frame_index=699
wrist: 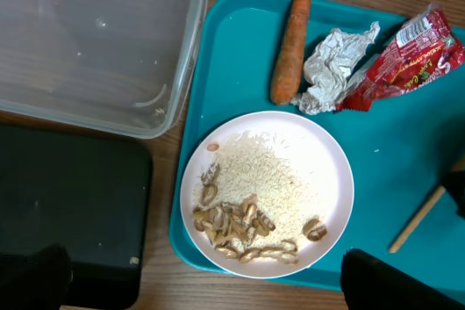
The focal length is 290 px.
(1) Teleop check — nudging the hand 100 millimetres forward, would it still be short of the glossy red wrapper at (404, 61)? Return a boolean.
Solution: true
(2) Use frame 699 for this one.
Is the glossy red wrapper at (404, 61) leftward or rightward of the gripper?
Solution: right
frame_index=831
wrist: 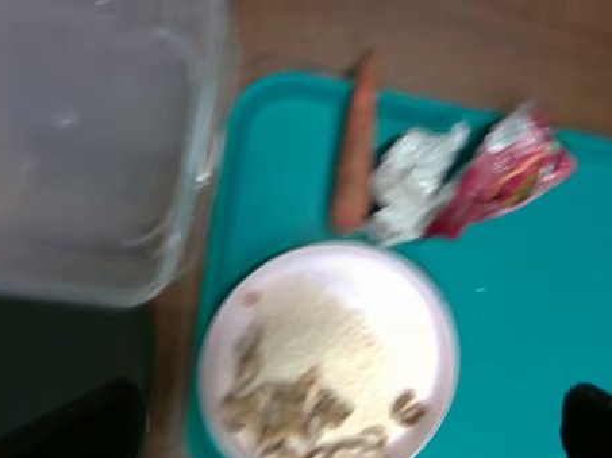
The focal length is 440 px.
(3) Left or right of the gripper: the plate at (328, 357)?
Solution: left
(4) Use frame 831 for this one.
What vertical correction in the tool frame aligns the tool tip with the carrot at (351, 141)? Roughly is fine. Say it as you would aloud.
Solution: four millimetres up
